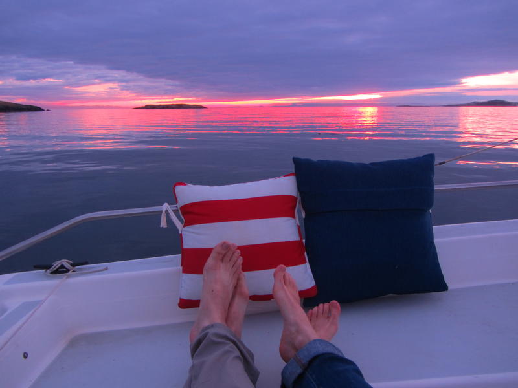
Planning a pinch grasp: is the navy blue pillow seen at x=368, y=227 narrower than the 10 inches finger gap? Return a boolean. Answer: False
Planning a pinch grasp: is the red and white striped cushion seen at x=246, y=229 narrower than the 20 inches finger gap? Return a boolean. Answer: True
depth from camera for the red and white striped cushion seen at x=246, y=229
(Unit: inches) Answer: Somewhere near 47.2 inches.
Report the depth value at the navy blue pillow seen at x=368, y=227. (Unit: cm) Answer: Depth: 124.3 centimeters.
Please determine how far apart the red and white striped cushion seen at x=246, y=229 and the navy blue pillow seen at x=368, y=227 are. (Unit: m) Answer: About 0.386 meters apart.
